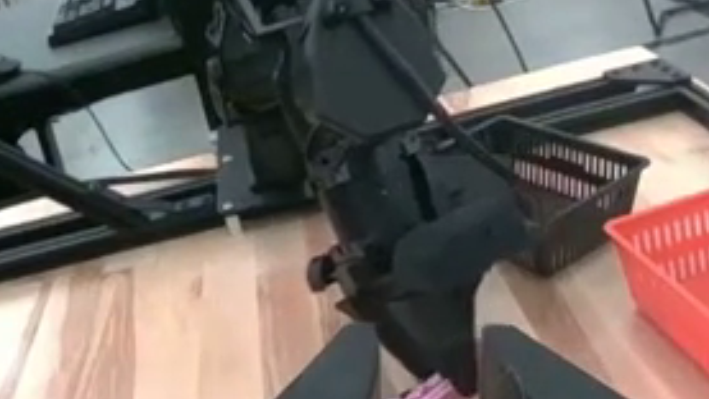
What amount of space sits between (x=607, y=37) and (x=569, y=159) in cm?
278.3

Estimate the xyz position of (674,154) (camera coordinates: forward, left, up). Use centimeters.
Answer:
(68.7, -26.4, 3.7)

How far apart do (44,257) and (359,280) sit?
1.233 ft

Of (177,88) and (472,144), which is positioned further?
(177,88)

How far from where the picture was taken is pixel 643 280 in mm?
484

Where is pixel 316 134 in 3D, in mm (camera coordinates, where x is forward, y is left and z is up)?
(448, 21, 35)

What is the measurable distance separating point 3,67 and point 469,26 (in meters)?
2.727

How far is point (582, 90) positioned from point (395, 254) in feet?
1.523

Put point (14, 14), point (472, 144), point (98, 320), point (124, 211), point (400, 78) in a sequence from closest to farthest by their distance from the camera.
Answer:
point (400, 78) → point (472, 144) → point (98, 320) → point (124, 211) → point (14, 14)

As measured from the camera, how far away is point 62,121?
1101 mm

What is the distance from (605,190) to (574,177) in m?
0.076

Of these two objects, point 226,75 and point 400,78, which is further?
point 226,75

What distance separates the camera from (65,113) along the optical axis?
1100 mm

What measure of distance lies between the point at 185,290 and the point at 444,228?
12.53 inches

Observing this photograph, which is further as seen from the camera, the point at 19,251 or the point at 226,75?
the point at 19,251

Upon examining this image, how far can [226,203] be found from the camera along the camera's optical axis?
72.8 cm

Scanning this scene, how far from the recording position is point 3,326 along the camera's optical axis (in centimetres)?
66.6

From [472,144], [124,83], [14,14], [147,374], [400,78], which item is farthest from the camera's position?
[14,14]

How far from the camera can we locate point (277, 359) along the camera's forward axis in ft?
1.819

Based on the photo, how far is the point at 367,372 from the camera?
90mm

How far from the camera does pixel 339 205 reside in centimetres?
45.2

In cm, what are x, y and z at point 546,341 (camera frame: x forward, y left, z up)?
(51.5, -11.9, -8.8)

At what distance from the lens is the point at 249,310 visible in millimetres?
612
